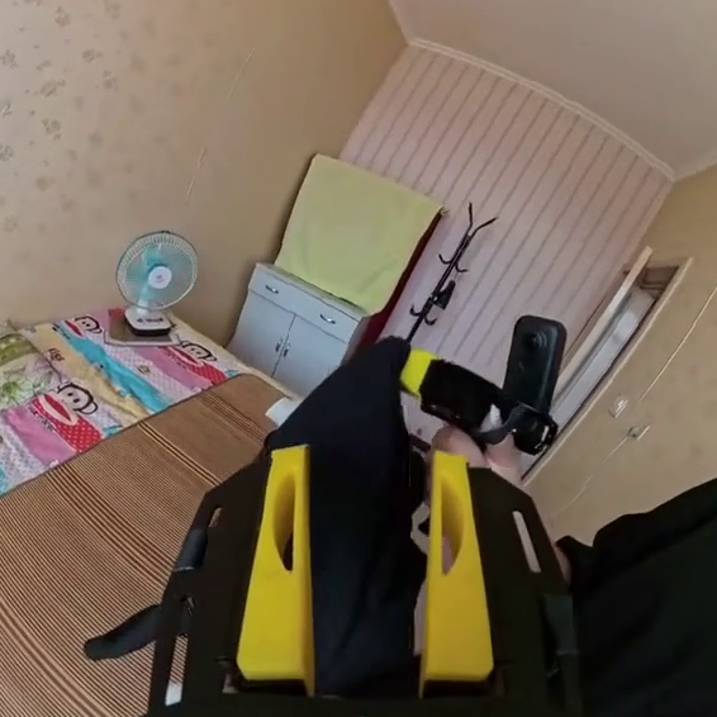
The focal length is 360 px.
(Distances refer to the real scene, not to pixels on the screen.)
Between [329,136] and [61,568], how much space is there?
8.127ft

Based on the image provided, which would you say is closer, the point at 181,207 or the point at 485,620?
the point at 485,620

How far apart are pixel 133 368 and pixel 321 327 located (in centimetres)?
119.9

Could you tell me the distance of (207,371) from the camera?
136.3cm

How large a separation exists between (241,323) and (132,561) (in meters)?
1.898

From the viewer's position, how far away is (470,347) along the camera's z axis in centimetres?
232.5

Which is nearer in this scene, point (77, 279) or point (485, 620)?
point (485, 620)

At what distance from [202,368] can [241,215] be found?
0.999m

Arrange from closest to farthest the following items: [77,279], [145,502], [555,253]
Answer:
[145,502] < [77,279] < [555,253]

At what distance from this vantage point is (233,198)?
1.788 meters

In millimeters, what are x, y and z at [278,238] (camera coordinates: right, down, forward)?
(-525, -808, 2340)

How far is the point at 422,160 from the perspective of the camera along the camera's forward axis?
215.7 centimetres

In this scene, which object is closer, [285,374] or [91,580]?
[91,580]

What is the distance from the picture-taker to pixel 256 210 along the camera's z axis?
2.008 metres

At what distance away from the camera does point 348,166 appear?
209.8cm

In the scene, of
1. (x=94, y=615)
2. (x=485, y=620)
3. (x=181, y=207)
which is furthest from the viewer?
(x=181, y=207)

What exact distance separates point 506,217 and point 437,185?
462 mm

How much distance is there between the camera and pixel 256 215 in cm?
203.1

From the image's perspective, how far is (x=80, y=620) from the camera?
42.8 cm

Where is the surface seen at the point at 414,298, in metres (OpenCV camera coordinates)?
(0.367, -0.405, 2.379)

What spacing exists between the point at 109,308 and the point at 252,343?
104.3cm

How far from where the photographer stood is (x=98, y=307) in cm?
136.1

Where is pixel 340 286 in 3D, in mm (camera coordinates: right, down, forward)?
(-115, -454, 2281)
